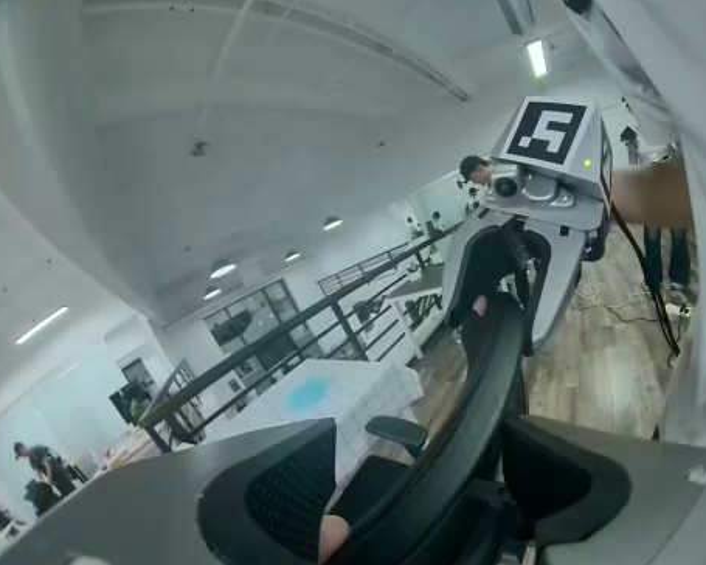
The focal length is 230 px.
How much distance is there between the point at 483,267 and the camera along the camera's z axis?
0.638 feet

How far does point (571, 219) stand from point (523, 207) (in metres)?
0.042

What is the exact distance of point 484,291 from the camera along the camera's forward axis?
0.196m

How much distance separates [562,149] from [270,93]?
10.740 ft

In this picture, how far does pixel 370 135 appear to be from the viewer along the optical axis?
3.961m

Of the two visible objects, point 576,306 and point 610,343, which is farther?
point 576,306

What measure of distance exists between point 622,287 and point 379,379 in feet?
7.677

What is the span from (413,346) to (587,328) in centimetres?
153.3

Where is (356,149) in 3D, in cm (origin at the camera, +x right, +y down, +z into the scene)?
(-2.1, -252.5, 421.0)

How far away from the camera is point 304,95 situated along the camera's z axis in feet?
8.533

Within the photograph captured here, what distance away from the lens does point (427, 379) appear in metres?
1.856

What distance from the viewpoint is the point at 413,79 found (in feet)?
9.335

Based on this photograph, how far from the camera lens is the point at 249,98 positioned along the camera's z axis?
2280 mm

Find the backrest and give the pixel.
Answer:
[469, 418]

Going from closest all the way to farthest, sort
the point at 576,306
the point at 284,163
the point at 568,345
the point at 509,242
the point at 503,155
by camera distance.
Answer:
the point at 503,155, the point at 509,242, the point at 568,345, the point at 576,306, the point at 284,163

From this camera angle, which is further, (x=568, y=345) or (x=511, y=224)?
(x=568, y=345)

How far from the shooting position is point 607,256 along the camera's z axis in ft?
5.863

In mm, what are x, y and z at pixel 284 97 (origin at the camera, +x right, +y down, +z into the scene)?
(-924, -2230, 2495)
